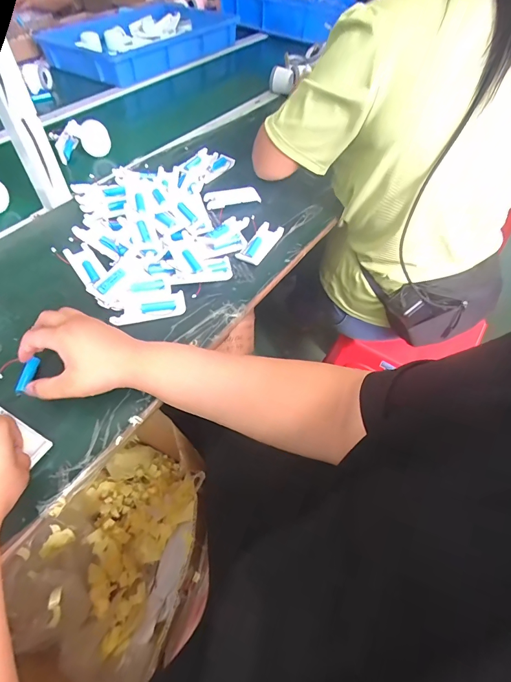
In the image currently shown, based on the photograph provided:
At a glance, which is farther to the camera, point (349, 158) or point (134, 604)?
point (134, 604)

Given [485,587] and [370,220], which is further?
[370,220]

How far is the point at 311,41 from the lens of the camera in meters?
1.335

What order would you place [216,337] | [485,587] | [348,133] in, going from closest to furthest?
1. [485,587]
2. [216,337]
3. [348,133]

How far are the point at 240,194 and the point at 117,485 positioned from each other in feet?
2.232

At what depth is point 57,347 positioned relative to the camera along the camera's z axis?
1.329ft

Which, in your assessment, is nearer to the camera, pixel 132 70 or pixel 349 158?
pixel 349 158

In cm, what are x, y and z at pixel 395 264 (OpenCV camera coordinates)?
(25.3, -13.8, 65.1)

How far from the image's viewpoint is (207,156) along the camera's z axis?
777 mm

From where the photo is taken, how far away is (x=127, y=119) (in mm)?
1099

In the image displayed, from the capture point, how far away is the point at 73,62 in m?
1.043

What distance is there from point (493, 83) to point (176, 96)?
1052 millimetres

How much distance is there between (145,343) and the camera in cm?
44.0

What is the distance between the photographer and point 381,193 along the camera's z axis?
1.871 ft

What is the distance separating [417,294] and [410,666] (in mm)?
565

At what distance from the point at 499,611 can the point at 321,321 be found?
1.243 metres

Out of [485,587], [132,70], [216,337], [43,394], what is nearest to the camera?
[485,587]

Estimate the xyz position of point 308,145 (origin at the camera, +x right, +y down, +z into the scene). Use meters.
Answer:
(0.087, -0.316, 0.585)

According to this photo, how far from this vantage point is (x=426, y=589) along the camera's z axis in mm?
204

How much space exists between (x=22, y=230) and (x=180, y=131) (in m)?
0.853

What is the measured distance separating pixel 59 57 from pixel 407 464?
138.7 centimetres

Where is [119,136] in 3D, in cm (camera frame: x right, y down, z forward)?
(-42.0, -63.2, 111.8)

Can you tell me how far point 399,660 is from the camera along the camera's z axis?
0.619ft
